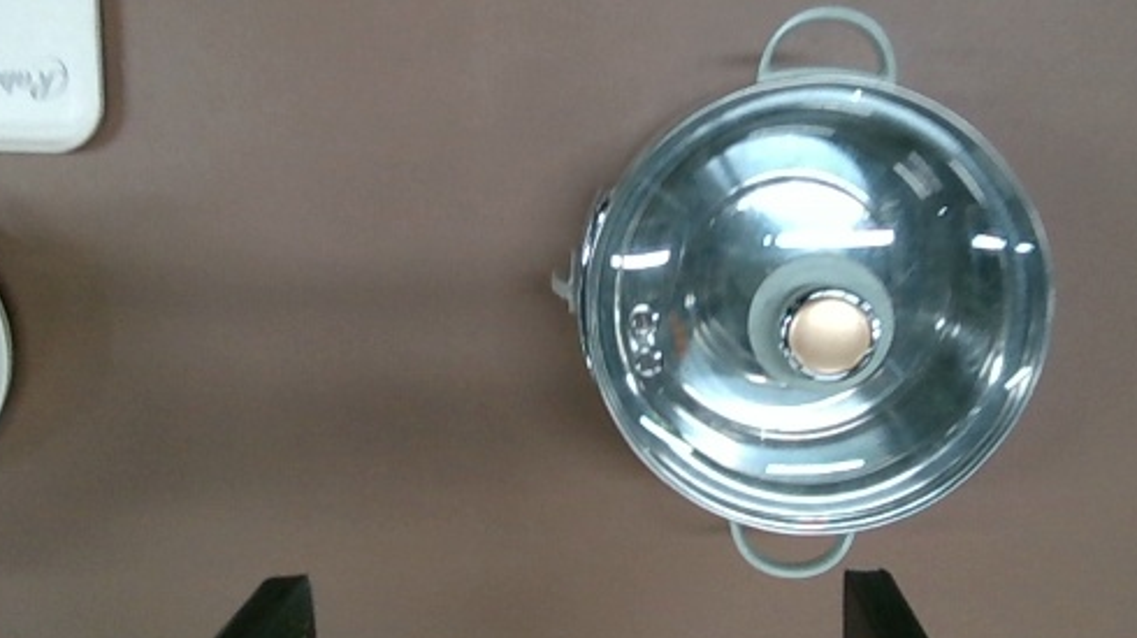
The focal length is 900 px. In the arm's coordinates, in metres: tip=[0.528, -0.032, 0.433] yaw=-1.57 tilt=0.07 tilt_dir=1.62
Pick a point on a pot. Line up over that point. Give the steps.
Pot: pixel (806, 291)
Spot straight below the gripper: (658, 291)
Offset right in the picture ≈ 0.073 m
Offset up in the picture ≈ 0.014 m
Picture right, in the arm's axes = (cos(yaw), sin(yaw)) = (cos(-1.57), sin(-1.57)) = (0.001, -1.000)
Picture up, in the arm's axes = (-sin(yaw), cos(yaw)) = (1.000, 0.001)
Move = offset right · picture right + offset up · picture up = 0.073 · (0.001, -1.000) + 0.014 · (1.000, 0.001) = (0.014, -0.073) m
New position = tip + move = (0.528, -0.032) + (0.014, -0.073) = (0.542, -0.105) m
Distance to move = √(0.014² + (-0.073)²) = 0.074 m
Already lined up (within 0.02 m)? 0.074 ≥ 0.02, so no
